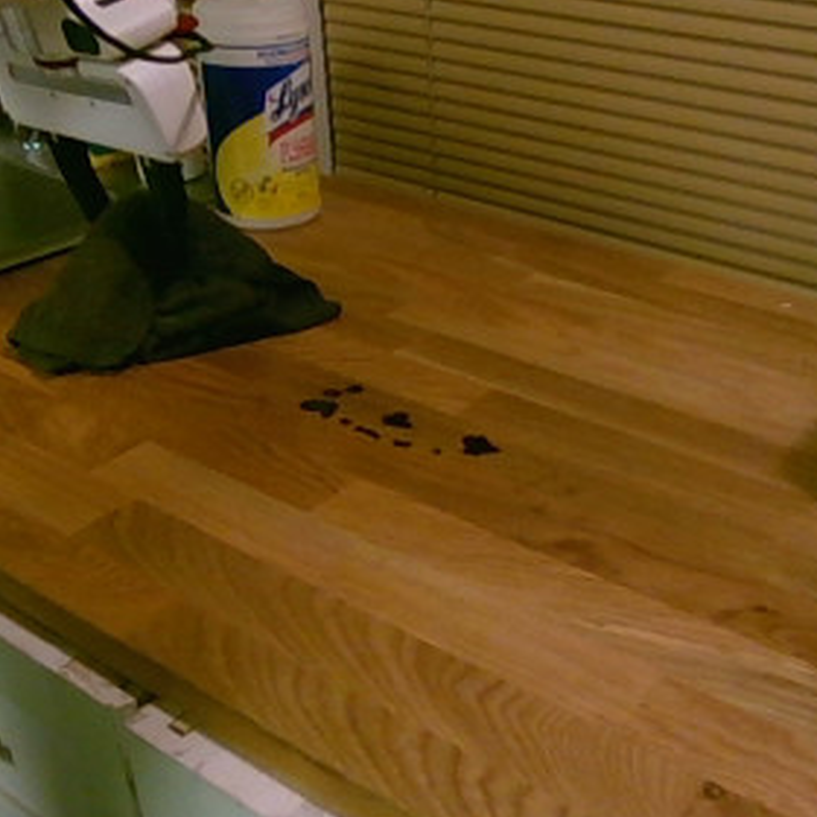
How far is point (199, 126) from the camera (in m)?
0.82
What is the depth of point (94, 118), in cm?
84.1
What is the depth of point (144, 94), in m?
0.78
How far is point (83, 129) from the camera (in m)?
0.86
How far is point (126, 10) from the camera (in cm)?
77.7
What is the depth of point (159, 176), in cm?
85.3
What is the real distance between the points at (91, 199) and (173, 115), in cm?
16.8
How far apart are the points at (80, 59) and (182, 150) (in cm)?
8.9
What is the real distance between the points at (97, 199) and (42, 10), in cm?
19.0
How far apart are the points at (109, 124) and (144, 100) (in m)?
0.06
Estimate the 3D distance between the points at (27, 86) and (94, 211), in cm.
10.9
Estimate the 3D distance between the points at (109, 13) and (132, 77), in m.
0.04
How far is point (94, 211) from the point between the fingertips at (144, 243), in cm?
4.8
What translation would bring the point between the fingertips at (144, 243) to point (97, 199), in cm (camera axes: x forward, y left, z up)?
-0.3, 3.7, 3.5
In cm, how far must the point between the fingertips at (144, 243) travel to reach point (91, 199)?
5.3
